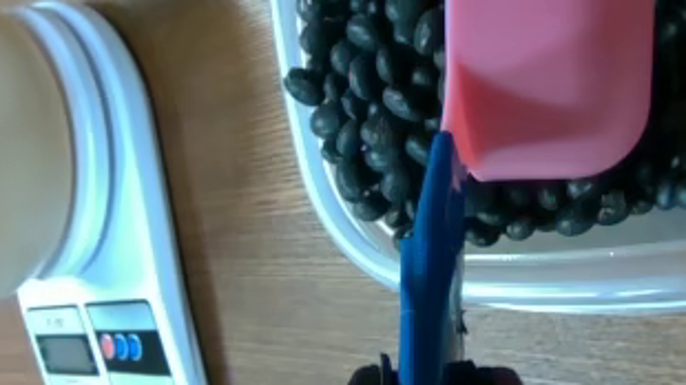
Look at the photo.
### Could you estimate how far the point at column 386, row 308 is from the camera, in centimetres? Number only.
28.0

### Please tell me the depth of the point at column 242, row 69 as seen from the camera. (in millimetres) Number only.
319

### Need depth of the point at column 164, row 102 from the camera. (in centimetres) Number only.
36.5

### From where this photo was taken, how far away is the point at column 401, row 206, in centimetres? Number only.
17.0

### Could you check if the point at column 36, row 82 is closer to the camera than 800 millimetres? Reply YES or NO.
YES.

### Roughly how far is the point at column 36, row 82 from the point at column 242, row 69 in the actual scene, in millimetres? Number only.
92

